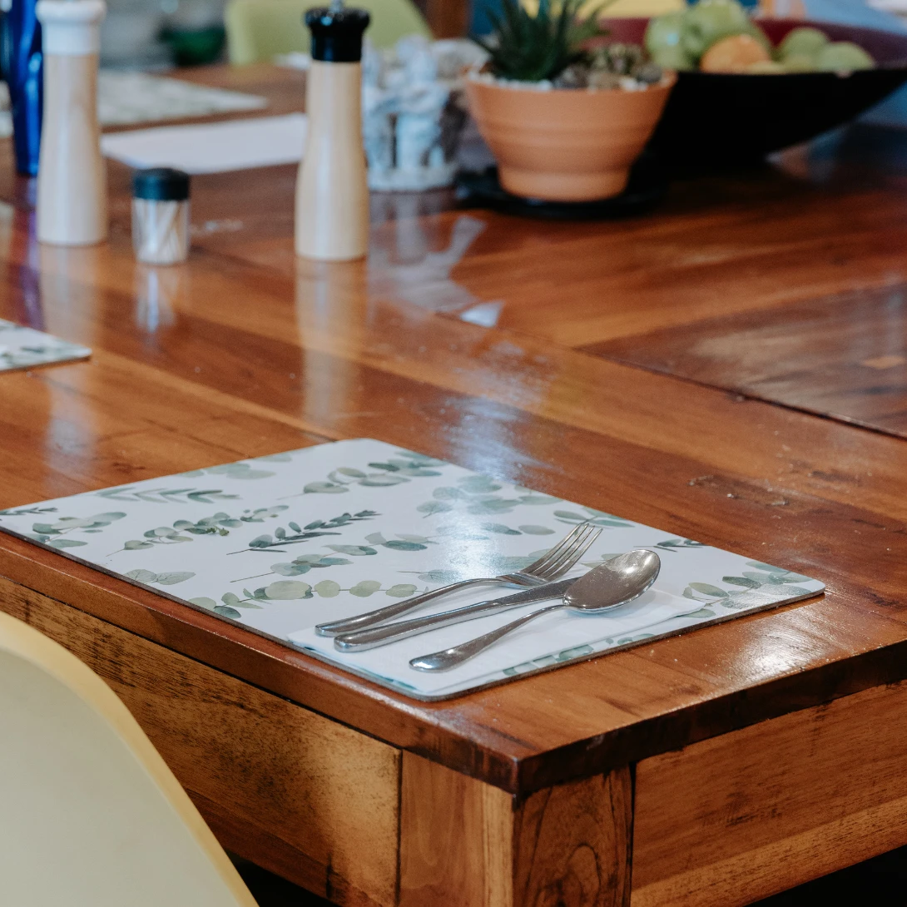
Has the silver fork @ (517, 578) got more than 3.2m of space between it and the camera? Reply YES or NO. NO
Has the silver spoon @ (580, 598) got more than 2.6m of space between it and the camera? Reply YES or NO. NO
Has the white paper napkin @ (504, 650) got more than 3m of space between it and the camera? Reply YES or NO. NO
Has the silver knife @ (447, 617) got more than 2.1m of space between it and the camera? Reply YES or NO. NO
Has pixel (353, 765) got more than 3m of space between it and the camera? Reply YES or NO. NO
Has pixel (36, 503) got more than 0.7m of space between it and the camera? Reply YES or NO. YES
